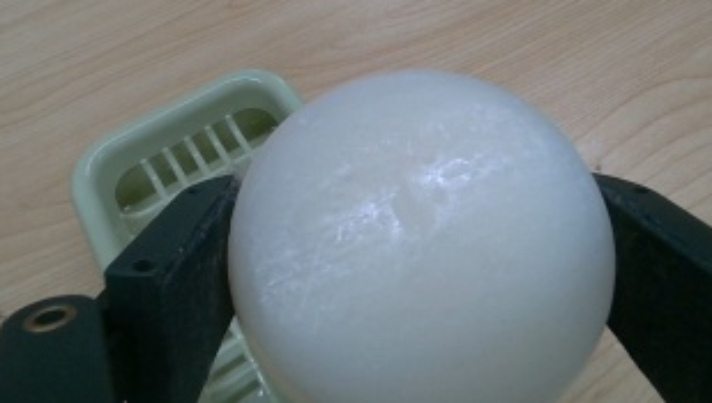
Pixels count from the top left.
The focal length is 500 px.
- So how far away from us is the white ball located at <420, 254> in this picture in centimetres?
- 7.0 cm
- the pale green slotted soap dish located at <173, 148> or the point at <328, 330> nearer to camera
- the point at <328, 330>
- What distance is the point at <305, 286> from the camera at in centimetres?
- 7.2 cm
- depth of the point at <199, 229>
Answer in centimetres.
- 7.8 cm
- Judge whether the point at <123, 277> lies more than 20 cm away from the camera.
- no
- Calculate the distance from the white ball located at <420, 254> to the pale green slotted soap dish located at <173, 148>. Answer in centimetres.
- 14.2 cm
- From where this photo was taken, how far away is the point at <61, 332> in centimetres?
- 6.2 cm
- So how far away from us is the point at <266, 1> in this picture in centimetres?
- 24.4 cm
